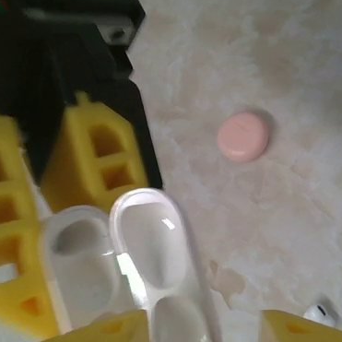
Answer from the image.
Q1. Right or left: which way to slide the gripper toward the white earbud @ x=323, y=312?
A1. right

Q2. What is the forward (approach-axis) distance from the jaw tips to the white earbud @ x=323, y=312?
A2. about 0.134 m

